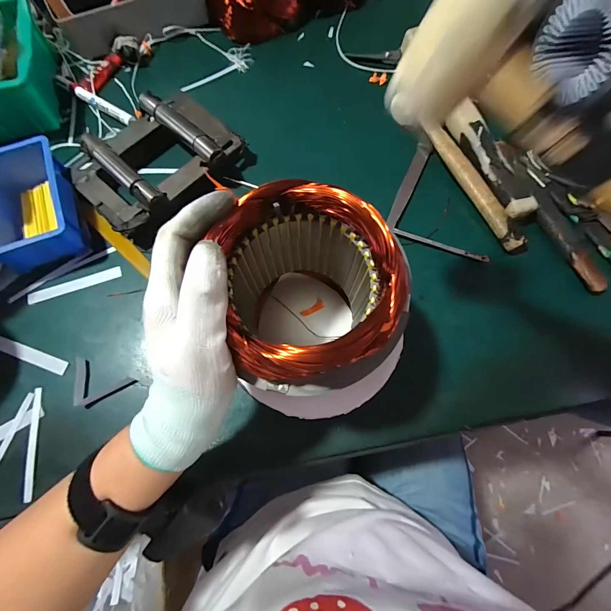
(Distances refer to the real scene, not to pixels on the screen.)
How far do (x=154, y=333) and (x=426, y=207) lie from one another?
1.233 feet

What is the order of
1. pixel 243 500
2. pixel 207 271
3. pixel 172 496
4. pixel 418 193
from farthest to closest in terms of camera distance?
pixel 243 500
pixel 418 193
pixel 172 496
pixel 207 271

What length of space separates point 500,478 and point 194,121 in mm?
1297

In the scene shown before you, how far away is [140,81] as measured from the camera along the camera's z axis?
0.50 metres

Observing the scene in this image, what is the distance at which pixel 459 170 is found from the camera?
41.8 centimetres

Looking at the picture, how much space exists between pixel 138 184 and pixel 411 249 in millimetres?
341

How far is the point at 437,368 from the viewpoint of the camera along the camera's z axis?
1.161ft

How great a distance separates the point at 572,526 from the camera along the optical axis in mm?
1006

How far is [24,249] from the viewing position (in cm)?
37.0

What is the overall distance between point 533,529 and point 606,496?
0.942 ft

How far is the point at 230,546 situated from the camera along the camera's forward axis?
39.4cm

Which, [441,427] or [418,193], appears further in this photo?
[418,193]

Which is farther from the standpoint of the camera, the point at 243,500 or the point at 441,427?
the point at 243,500

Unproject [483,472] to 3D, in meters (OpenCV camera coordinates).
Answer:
(0.587, 0.552, 1.038)

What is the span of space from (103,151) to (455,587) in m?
0.59

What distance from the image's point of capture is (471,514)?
1.587 feet

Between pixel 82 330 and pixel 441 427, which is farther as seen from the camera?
pixel 82 330

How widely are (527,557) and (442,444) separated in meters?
0.83

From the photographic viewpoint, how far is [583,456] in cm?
107.3

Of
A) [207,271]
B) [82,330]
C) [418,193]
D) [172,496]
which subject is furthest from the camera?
[418,193]

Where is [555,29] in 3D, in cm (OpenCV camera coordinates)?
(34.5, -38.1, 43.4)

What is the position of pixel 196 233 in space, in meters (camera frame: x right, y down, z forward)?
(-0.070, -0.046, 0.203)

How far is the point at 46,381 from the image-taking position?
35.5 cm
